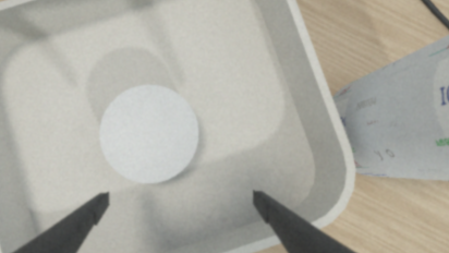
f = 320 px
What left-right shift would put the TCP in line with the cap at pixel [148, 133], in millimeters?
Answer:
19 millimeters to the left.
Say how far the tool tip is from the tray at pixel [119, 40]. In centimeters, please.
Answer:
12.9 centimeters.
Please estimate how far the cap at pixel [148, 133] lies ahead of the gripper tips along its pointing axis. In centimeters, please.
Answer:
4.2 centimeters.
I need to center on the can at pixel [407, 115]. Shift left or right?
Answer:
Right.
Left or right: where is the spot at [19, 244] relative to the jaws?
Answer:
Left.
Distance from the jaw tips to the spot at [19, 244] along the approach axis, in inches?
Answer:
1.4 inches.
